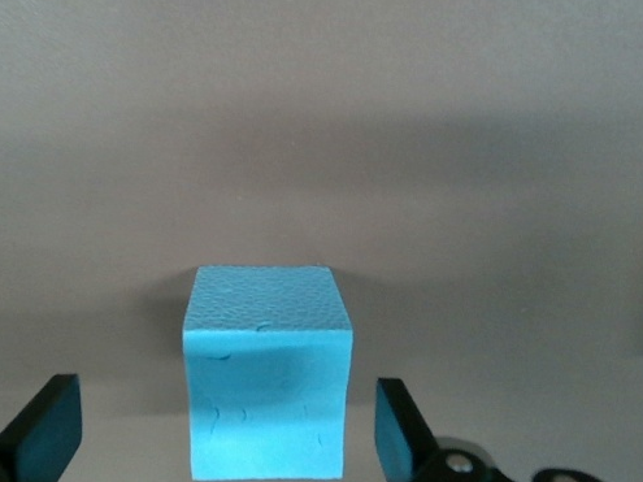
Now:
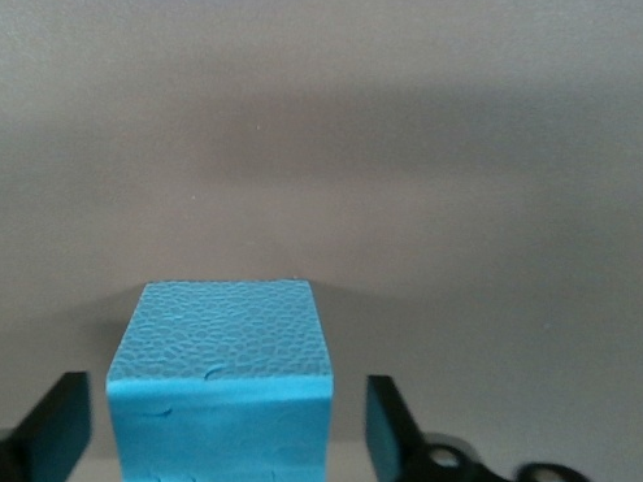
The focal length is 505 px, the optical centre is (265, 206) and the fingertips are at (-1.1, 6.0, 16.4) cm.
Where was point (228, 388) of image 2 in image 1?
[273, 338]
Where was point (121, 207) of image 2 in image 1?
[181, 204]
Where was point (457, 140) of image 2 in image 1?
[451, 156]
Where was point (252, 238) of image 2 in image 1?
[285, 231]
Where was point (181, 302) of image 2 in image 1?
[229, 280]
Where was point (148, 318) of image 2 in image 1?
[206, 291]
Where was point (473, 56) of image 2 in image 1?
[463, 90]
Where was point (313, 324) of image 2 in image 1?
[335, 297]
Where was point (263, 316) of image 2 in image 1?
[295, 291]
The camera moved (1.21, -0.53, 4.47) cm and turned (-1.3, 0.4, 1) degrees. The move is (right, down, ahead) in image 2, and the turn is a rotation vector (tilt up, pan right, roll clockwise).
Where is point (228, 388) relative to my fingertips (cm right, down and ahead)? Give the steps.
Match in image 1: (273, 338)
Lens distortion: small
Without the rotation = (273, 338) rotated by (1.3, -0.4, -1) degrees = (272, 326)
Disparity in y = 326 - 388 = -62 px
Pixels from centre = 326 - 206 = 120 px
Depth = (focal length * move down - pixels from centre * move ahead) / disparity = (505 * (-0.53) - 120 * 4.47) / (-62) = (-267.65 - 536.4) / (-62) = -804.05 / (-62) = 13.0 cm
Right of the camera = (x - centre x) * depth / focal length = (228 - 265) * 13.0 / 505 = -1.0 cm
Down from the camera = (y - centre y) * depth / focal length = (388 - 206) * 13.0 / 505 = 4.7 cm
Offset = (right, down, depth) - fingertips = (-1.0, 4.7, 13.0) - (-1.1, 6.0, 16.4) = (0.1, -1.3, -3.4) cm
Between the fingers? maybe
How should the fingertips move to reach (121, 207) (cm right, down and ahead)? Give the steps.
Match in image 1: (181, 204)
Lens distortion: small
Without the rotation = (181, 204) rotated by (1.3, -0.4, -1) degrees = (177, 194)
Disparity in x = 177 - 121 = 56 px
Pixels from centre = 177 - 265 = -88 px
Depth = (focal length * move right - pixels from centre * move ahead) / disparity = (505 * 1.21 - (-88) * 4.47) / 56 = (611.05 - (-393.36)) / 56 = 1004.41 / 56 = 17.9 cm
Right of the camera = (x - centre x) * depth / focal length = (121 - 265) * 17.9 / 505 = -5.1 cm
Down from the camera = (y - centre y) * depth / focal length = (207 - 206) * 17.9 / 505 = 0.0 cm
Offset = (right, down, depth) - fingertips = (-5.1, 0.0, 17.9) - (-1.1, 6.0, 16.4) = (-4.0, -6.0, 1.5) cm
Between the fingers? no
